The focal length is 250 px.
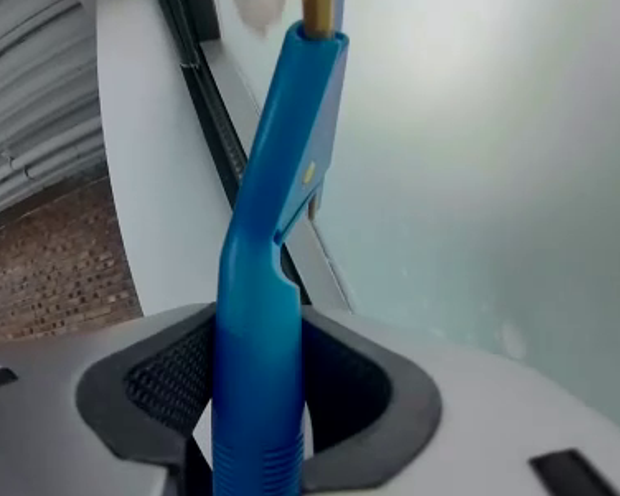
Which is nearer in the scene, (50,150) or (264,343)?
(264,343)

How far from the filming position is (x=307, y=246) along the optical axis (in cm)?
40.5

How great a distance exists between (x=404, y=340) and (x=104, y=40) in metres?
0.96

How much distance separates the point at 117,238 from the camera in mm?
1379

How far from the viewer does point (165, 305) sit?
0.44 metres

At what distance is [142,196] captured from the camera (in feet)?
1.44

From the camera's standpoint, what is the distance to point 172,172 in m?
0.45

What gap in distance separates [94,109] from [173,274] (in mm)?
1782

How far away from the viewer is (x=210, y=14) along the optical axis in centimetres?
33.3

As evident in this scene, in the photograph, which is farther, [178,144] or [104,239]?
[104,239]

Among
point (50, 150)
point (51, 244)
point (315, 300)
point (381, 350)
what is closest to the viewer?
point (381, 350)

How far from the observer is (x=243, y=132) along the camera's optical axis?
15.80 inches

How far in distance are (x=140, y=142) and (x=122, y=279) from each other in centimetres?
134.3

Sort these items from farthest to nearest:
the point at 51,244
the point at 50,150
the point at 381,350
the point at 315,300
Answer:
the point at 51,244 → the point at 50,150 → the point at 315,300 → the point at 381,350

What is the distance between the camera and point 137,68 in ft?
1.44

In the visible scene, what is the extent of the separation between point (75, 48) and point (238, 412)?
181.0cm

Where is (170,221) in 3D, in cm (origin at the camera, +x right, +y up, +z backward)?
(-27.7, 4.4, -44.8)

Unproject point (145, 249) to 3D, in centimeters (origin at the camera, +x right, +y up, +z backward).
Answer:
(-32.4, -1.6, -43.8)

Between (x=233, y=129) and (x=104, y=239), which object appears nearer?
(x=233, y=129)

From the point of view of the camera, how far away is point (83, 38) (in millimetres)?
691

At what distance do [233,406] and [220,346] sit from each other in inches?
0.83

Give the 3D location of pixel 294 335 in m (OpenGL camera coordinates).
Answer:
(-0.005, -0.032, -0.093)

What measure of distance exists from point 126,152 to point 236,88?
29.4 cm
